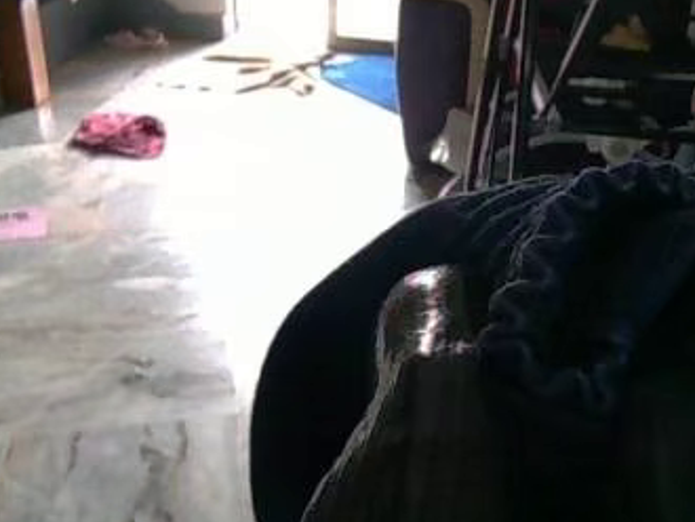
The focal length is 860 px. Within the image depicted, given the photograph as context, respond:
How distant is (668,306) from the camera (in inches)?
2.73

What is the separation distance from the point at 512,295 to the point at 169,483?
108.5 centimetres

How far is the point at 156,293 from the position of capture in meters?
1.455

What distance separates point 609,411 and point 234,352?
1.281 m

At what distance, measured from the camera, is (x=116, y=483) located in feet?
3.580

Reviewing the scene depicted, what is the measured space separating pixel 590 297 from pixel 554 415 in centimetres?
1.3

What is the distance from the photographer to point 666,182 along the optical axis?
71mm

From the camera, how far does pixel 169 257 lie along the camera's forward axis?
1548 mm

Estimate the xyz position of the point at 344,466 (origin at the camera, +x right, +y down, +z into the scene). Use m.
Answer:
(0.000, 0.015, 0.066)

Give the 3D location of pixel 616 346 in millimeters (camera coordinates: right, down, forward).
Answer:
(20, 6, 63)

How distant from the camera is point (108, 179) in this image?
1794 mm

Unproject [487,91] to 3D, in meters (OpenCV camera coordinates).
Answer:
(0.201, -0.242, 1.216)

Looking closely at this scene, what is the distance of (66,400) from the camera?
121.9 cm

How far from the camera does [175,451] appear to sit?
3.740 ft

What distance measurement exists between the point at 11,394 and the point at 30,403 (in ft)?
0.104

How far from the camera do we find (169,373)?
1277mm
